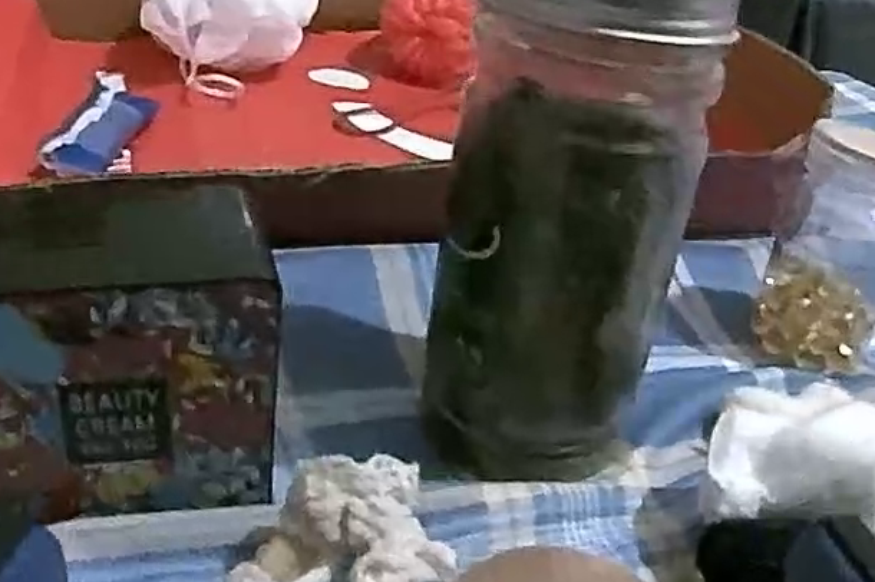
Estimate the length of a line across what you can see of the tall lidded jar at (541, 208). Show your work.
Physical span: about 5.4 cm
Edges: (447, 195), (684, 230)
Span in pixels = sqrt((684 - 447)^2 + (230 - 195)^2) = 240 px
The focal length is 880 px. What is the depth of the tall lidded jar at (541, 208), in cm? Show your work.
Distance = focal length * physical span / span in pixels = 880 * 5.4 / 240 = 19.8 cm
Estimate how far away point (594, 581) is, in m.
0.179
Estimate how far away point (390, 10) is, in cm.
44.9
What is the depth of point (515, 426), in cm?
20.8
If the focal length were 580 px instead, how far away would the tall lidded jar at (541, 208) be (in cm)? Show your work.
Distance = focal length * physical span / span in pixels = 580 * 5.4 / 240 = 13.1 cm
